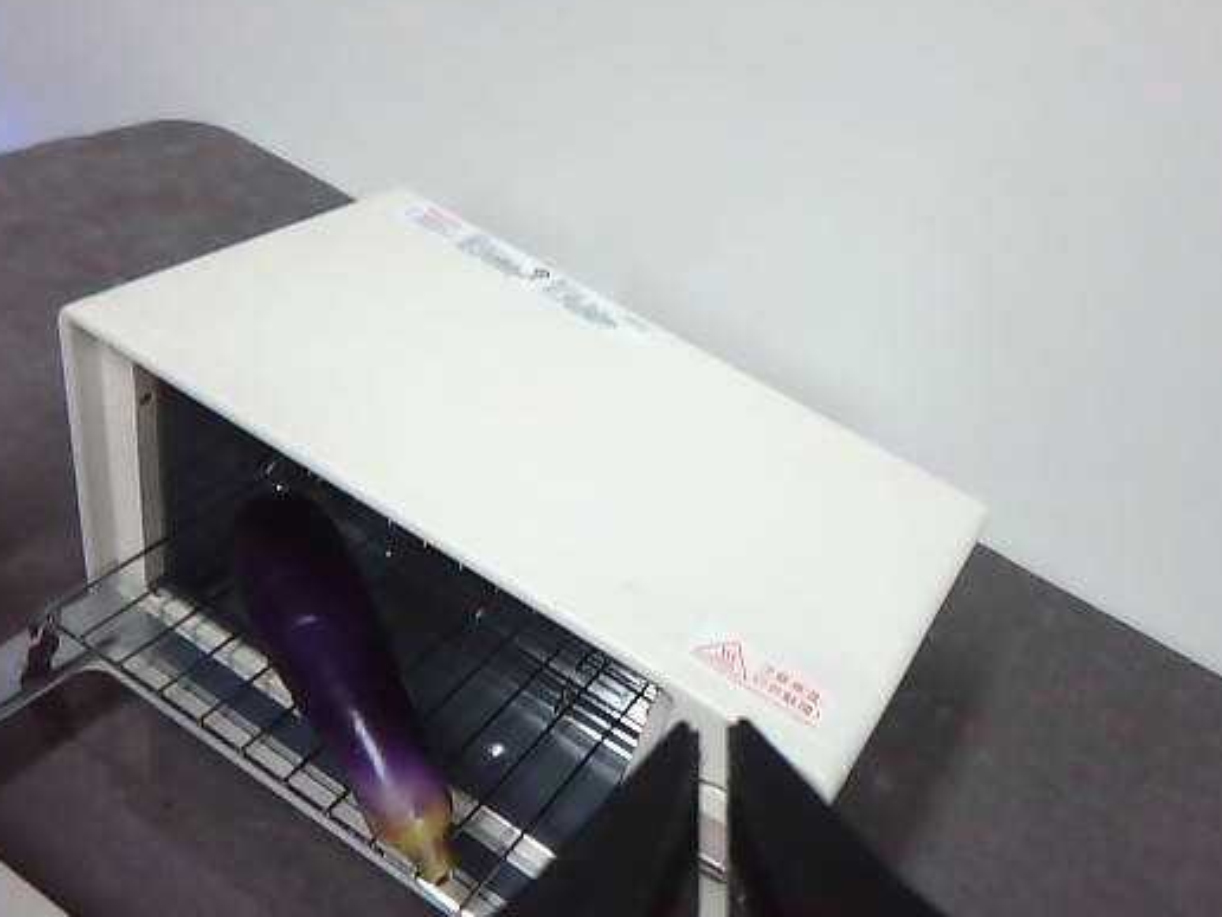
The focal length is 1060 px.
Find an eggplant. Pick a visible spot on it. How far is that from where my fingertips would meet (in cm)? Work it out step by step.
Where the fingertips would meet: pixel (716, 753), depth ≈ 12.3 cm
Eggplant: pixel (337, 652), depth ≈ 44.0 cm
Ahead = object depth − fingertip depth = 44.0 − 12.3 = 31.7 cm
Right of the fingertips ≈ -15.3 cm
Down from the fingertips ≈ 3.5 cm
Distance = √(ahead² + right² + down²) = √(31.7² + (-15.3)² + 3.5²) = 35.4 cm
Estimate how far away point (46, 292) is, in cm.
74.4
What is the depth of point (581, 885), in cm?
8.3
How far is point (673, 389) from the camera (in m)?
0.507
